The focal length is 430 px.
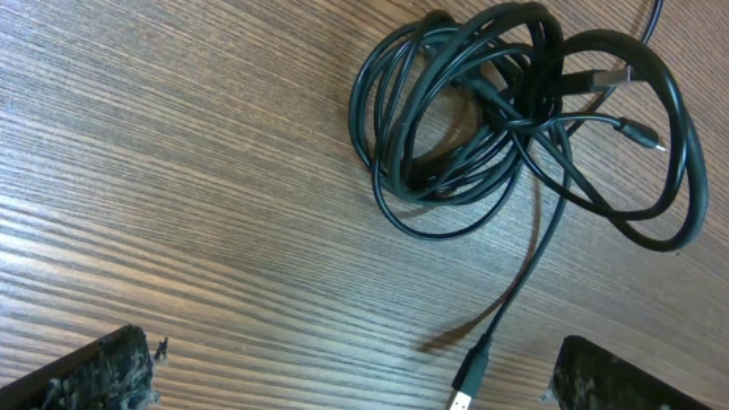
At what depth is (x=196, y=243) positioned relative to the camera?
0.19 m

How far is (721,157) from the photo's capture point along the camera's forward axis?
0.885ft

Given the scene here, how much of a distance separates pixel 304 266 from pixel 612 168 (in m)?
0.18

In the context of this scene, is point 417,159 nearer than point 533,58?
No

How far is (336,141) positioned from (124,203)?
0.09m

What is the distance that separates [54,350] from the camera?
18.9 centimetres

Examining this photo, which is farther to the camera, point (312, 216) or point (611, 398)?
point (312, 216)

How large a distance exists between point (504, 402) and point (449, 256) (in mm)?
138

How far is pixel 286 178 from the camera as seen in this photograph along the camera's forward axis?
19.0cm

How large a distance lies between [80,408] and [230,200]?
0.12 metres

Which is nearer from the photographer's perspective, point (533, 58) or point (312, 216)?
point (533, 58)

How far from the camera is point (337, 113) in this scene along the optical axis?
18.6cm

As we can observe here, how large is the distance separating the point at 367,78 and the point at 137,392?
132 millimetres

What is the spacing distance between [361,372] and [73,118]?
19.2 cm

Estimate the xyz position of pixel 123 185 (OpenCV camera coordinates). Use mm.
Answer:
(-98, -8, 171)

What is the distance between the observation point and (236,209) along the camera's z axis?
7.43 inches

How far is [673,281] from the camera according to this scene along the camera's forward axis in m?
0.30

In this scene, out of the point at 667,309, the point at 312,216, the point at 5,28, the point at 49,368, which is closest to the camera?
the point at 49,368

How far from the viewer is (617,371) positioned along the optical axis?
0.08 metres

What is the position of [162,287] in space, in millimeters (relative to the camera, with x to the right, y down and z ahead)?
(-92, 37, 192)

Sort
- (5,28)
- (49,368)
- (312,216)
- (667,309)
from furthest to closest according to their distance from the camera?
(667,309)
(312,216)
(5,28)
(49,368)

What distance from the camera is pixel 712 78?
24.2 centimetres

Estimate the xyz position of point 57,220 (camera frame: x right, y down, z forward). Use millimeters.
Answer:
(-124, 6, 168)
